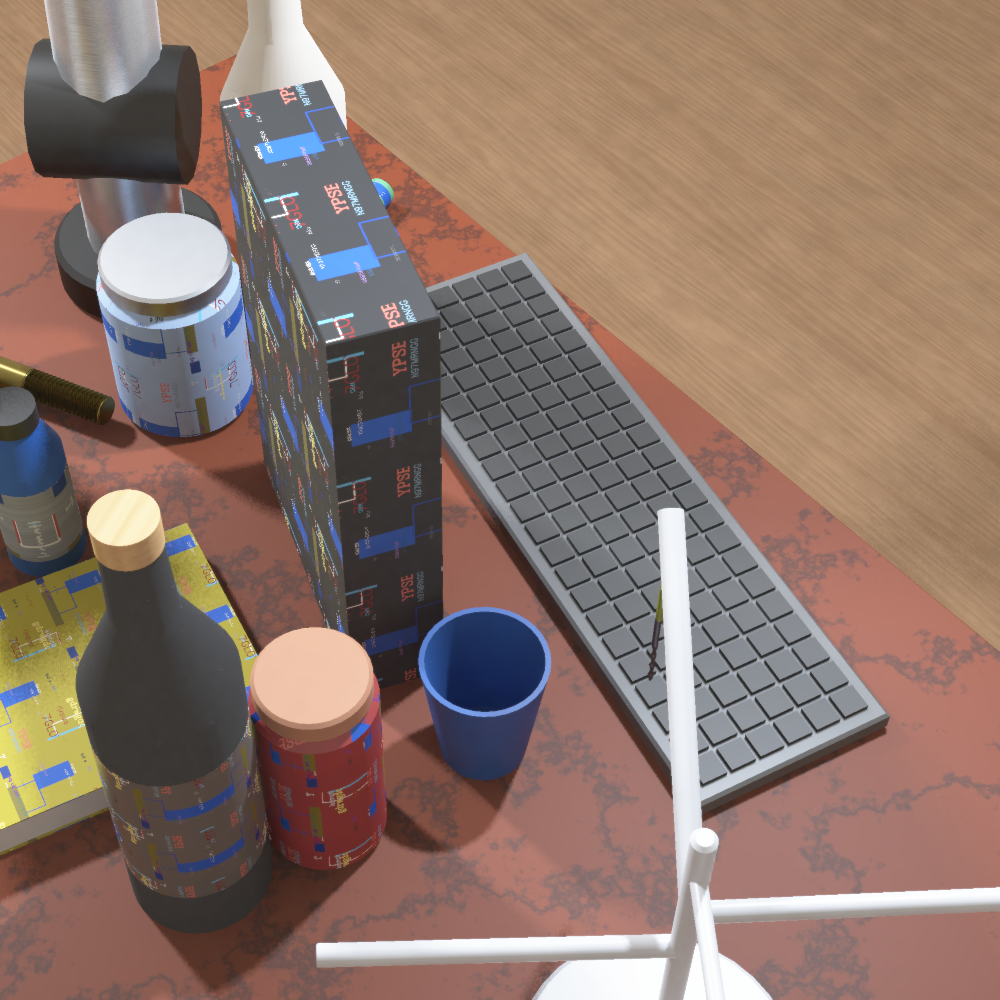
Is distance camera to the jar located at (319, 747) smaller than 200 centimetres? Yes
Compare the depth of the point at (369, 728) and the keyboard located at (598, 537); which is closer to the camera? point at (369, 728)
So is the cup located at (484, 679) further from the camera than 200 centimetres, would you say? No
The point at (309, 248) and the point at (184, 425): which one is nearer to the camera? point at (309, 248)
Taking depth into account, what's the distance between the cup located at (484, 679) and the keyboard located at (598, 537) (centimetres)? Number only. 13.4
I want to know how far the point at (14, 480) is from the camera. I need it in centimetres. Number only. 103.8
